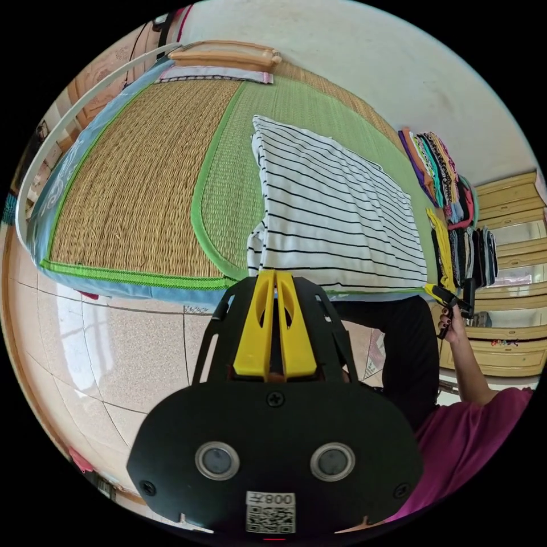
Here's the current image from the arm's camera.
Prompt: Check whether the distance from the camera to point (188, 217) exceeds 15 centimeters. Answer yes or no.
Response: yes

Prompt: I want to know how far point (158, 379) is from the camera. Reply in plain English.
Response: From where the picture was taken, point (158, 379) is about 85.4 centimeters away.

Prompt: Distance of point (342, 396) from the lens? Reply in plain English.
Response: From the lens, point (342, 396) is about 4.7 centimeters away.

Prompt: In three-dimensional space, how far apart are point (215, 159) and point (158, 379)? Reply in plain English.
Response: Point (215, 159) and point (158, 379) sit about 138.6 centimeters from each other.

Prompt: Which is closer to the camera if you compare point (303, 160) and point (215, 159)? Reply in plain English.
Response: Depth-wise, of point (303, 160) and point (215, 159), the nearer is point (215, 159).

